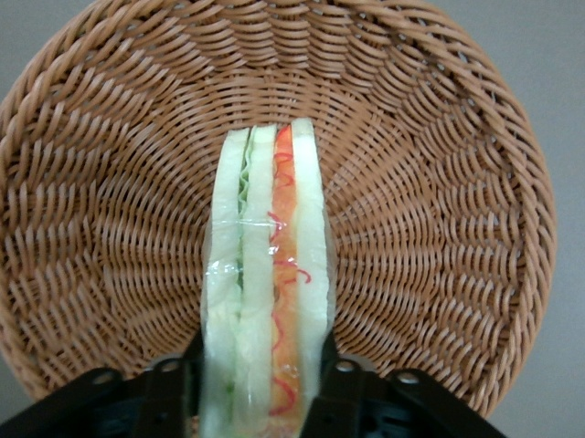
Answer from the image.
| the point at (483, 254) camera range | 7.8 in |
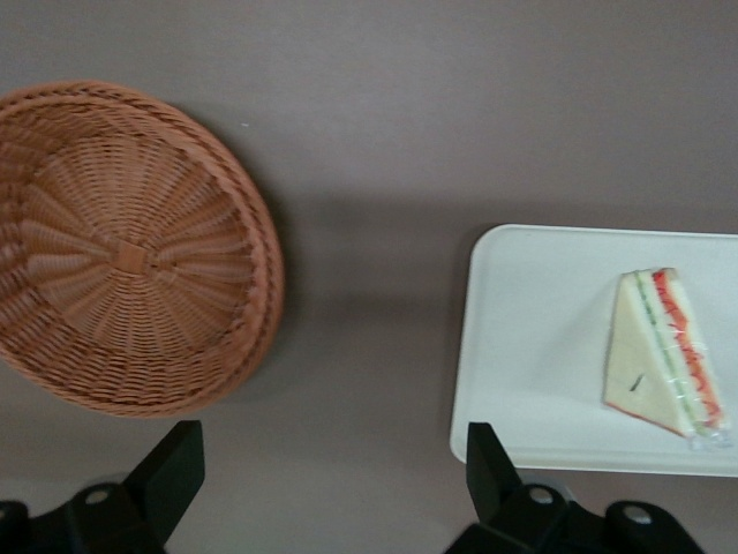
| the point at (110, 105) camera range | 13.0 in |
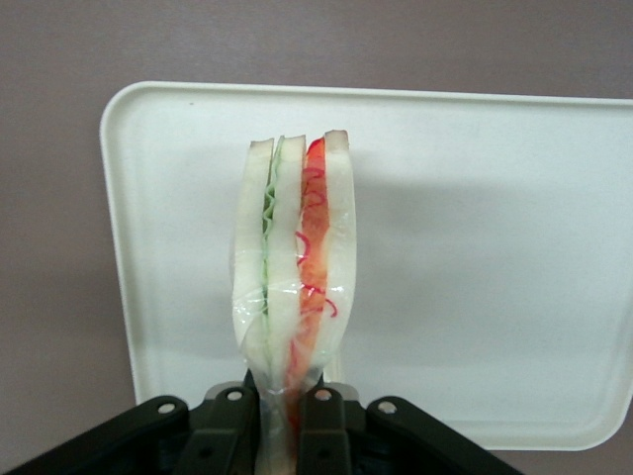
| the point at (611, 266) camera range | 10.7 in |
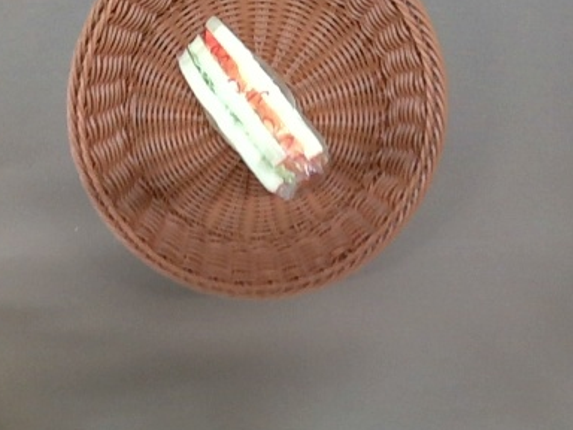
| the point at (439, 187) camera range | 21.2 in |
